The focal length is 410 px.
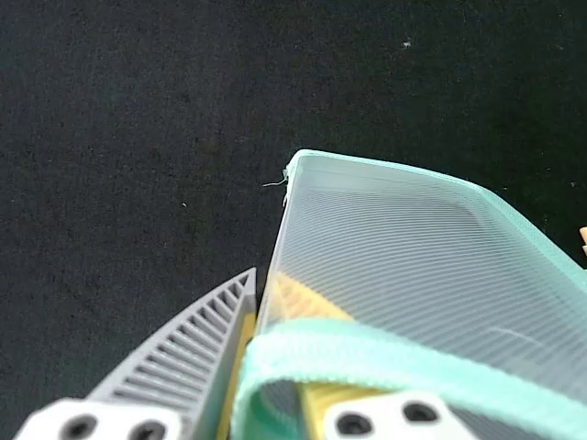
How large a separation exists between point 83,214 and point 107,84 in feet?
0.288

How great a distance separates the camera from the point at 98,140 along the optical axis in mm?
275

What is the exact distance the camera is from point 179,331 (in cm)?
10.5

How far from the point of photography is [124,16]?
27.7 centimetres

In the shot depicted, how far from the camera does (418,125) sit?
0.831ft

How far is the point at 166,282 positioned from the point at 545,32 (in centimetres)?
27.8

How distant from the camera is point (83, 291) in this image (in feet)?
0.885

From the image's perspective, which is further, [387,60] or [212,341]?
[387,60]

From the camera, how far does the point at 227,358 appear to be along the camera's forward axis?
101 millimetres

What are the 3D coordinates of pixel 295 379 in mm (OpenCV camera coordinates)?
(1, 35, 89)

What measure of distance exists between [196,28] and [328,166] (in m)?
0.133

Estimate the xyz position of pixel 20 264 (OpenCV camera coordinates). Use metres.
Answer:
(-0.180, 0.030, 0.275)

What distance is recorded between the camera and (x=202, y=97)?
0.883 feet

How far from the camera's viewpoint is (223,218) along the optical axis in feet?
0.863

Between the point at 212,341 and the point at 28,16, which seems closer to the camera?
the point at 212,341

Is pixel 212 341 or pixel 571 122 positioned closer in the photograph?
pixel 212 341

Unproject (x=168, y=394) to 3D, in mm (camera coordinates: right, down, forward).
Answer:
(-26, 36, 86)

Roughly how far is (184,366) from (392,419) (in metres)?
0.046

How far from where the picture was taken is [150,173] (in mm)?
270

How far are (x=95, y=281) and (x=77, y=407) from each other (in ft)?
0.702

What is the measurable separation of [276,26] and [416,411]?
9.80 inches
